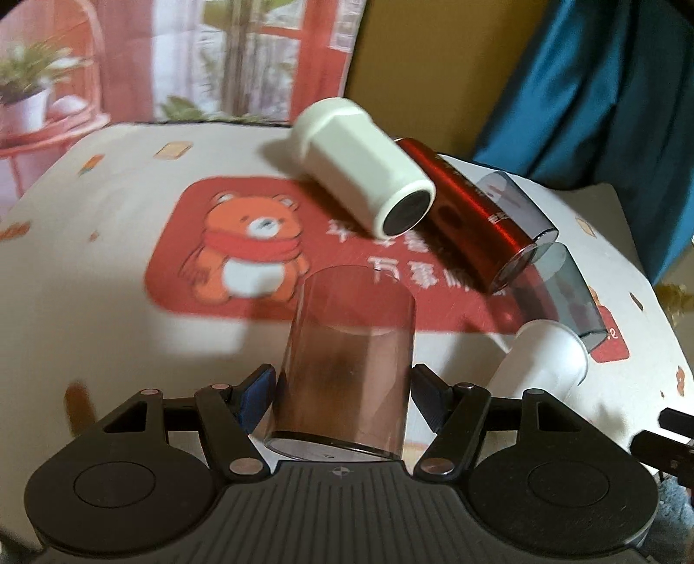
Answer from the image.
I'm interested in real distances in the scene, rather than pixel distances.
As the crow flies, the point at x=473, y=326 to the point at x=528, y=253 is 81 millimetres.
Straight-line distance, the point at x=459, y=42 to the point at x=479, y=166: 225 millimetres.
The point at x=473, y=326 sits 246 millimetres from the camera.
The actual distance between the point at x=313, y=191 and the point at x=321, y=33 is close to 409 millimetres.
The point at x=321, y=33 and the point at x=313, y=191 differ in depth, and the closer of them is the point at x=313, y=191.
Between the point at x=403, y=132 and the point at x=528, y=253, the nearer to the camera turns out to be the point at x=528, y=253.
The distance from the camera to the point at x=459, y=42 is 391 millimetres.
